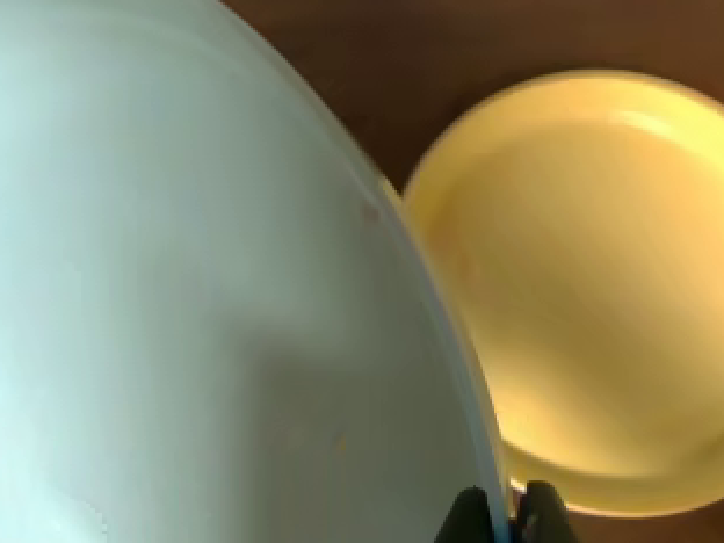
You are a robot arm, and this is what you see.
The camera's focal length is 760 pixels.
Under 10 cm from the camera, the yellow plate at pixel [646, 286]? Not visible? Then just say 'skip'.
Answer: no
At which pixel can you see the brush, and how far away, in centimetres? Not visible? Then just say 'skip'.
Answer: skip
